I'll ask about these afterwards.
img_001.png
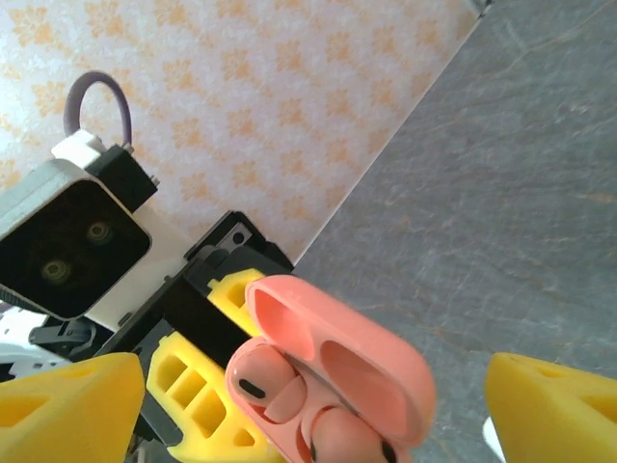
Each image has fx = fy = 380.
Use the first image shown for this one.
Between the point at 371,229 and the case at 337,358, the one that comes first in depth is the case at 337,358.
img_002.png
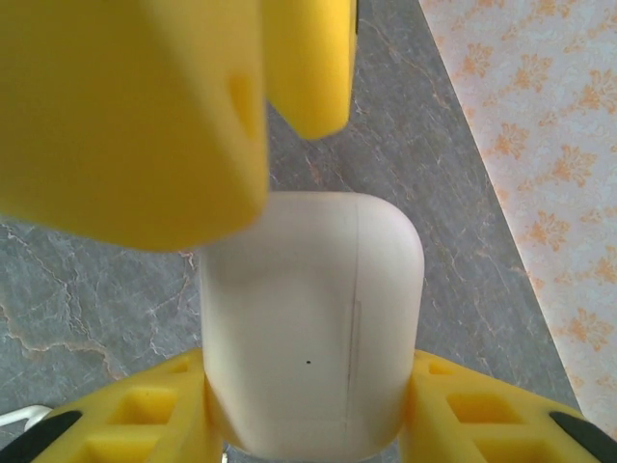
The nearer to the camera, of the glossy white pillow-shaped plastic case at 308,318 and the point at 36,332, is the glossy white pillow-shaped plastic case at 308,318.
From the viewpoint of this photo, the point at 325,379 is 0.073m away.
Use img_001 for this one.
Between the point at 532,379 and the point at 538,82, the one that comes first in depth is the point at 532,379.
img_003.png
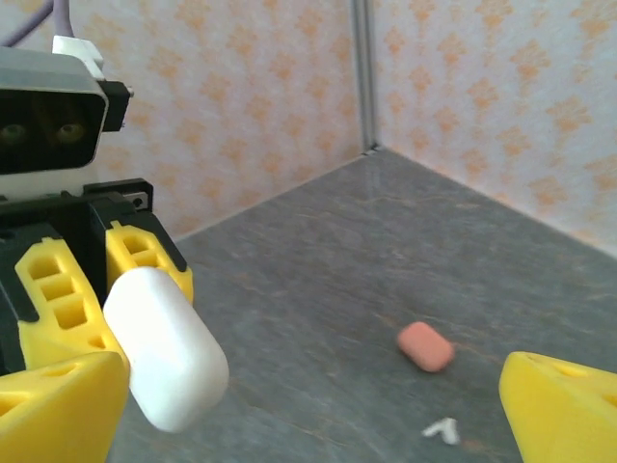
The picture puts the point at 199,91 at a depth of 0.684m.
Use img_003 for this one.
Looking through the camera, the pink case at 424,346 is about 0.429m away.
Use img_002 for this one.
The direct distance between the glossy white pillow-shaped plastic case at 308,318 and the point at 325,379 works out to 0.013m.
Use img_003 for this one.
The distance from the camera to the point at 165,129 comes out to 0.685m.
